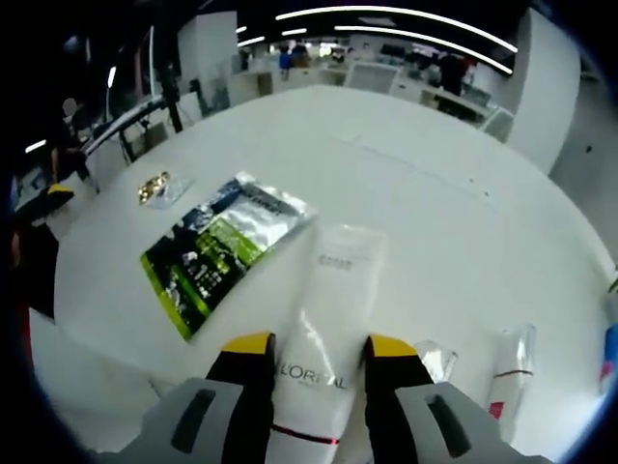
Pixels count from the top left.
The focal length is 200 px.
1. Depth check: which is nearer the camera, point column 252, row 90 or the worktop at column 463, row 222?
the worktop at column 463, row 222
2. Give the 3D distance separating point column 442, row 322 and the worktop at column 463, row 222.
12.7 centimetres
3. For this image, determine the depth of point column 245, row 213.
18.8 centimetres
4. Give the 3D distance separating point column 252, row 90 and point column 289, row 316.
365.1 centimetres
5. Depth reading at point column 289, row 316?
13.2 centimetres
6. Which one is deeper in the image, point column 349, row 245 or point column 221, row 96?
point column 221, row 96
